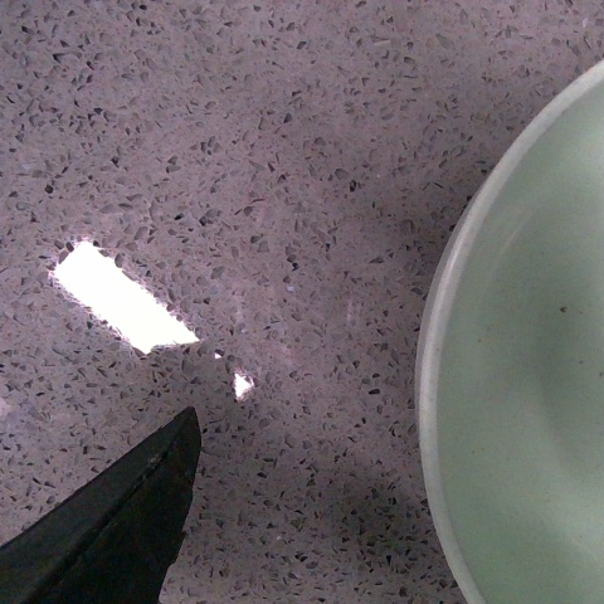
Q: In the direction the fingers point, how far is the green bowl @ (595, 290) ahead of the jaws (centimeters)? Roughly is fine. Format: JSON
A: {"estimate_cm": 4}
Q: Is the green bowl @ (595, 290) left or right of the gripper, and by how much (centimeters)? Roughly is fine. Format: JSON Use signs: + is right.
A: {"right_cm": 6}
